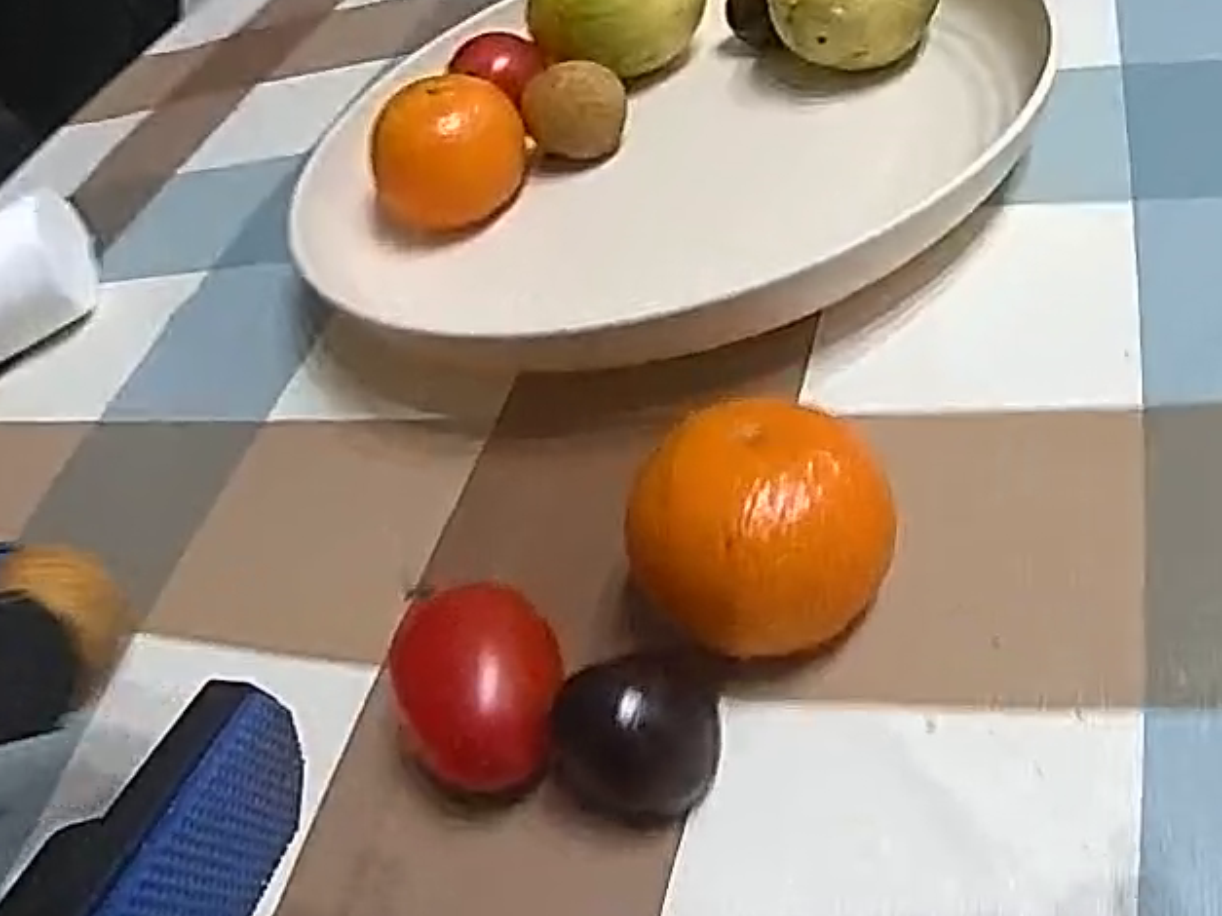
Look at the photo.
### From which side of the photo should a sideways-moving cover start so that the orange at (761, 527) stays visible longer than the tomato at (468, 659), left or right?
Left

### If a zoomed-in crop is centered on the orange at (761, 527) and I want it on the tomato at (468, 659) instead, which way do I slide the crop, right or left?
Left

